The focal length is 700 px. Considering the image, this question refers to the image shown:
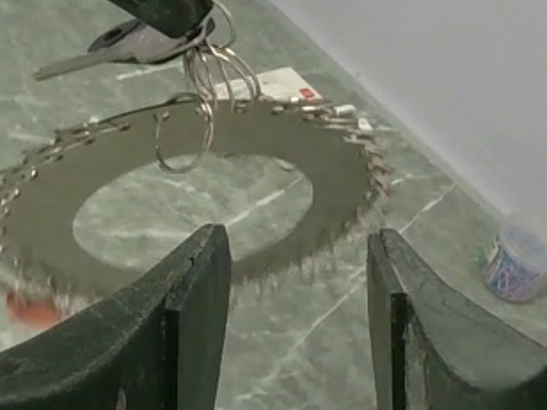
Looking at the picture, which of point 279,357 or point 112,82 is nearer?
point 279,357

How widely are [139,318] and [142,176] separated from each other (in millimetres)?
496

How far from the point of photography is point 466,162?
690mm

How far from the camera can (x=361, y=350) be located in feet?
1.707

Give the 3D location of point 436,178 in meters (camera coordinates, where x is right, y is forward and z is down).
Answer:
(0.159, 0.674, -0.026)

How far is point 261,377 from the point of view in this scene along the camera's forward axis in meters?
0.487

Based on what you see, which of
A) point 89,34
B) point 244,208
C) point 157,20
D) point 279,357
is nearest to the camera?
point 157,20

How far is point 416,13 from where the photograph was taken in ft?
2.224

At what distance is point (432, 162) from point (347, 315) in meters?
0.222

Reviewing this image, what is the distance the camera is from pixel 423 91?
0.706 metres

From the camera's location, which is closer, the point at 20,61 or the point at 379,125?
the point at 20,61

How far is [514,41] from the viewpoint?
61.0 centimetres

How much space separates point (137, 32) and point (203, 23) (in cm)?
2.6

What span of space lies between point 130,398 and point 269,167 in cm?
54.8

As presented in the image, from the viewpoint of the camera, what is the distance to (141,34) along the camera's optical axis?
190mm

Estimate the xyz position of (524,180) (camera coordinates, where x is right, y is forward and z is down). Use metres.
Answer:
(0.241, 0.654, -0.024)

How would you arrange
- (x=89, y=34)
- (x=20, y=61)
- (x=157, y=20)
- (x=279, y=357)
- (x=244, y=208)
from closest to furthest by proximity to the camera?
(x=157, y=20), (x=279, y=357), (x=244, y=208), (x=20, y=61), (x=89, y=34)

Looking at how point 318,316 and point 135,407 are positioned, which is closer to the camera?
point 135,407

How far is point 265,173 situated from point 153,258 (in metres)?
0.139

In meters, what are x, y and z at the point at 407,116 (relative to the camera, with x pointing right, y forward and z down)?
(0.142, 0.726, -0.094)

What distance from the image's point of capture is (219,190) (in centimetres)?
59.2

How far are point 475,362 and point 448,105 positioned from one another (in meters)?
0.644

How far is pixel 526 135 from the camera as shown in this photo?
2.081ft
